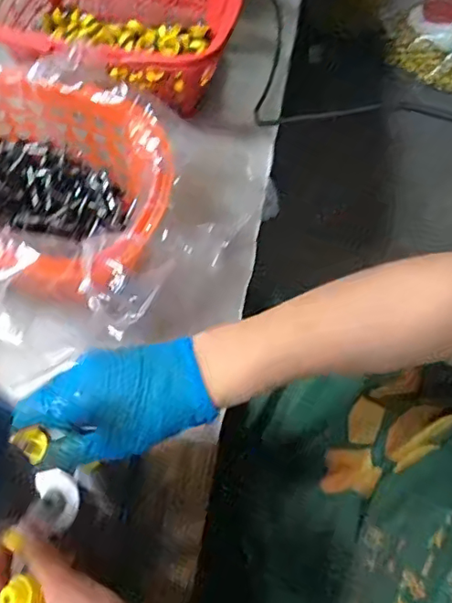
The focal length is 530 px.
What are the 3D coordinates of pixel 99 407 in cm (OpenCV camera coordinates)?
(-7.8, 6.4, 32.6)

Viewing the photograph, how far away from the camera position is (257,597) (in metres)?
0.46

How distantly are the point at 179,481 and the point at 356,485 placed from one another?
15.3cm

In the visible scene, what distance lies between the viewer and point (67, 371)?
0.33 meters

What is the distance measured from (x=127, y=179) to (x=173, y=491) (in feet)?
1.00

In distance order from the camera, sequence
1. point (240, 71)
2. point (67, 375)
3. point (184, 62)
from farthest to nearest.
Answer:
1. point (240, 71)
2. point (184, 62)
3. point (67, 375)

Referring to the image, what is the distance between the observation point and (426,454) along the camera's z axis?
1.529 ft

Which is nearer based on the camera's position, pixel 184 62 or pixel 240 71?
pixel 184 62

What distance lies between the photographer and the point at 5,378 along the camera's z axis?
0.34 meters

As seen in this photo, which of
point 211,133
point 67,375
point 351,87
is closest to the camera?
point 67,375

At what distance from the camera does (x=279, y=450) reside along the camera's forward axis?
508mm

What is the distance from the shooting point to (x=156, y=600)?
17.60 inches

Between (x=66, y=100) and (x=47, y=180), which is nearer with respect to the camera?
(x=66, y=100)

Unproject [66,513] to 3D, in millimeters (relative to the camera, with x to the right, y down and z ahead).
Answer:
(-122, 159, 410)

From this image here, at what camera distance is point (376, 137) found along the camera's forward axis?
158.4 centimetres

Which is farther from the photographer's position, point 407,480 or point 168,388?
point 407,480

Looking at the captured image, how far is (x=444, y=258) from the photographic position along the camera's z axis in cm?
38.1

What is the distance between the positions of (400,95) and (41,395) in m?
1.46

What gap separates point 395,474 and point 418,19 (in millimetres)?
1281

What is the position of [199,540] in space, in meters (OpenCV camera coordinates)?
(-0.024, 0.204, 0.477)

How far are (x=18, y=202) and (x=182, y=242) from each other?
0.638 ft

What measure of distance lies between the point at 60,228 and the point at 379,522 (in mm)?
385

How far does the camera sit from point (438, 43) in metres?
1.38
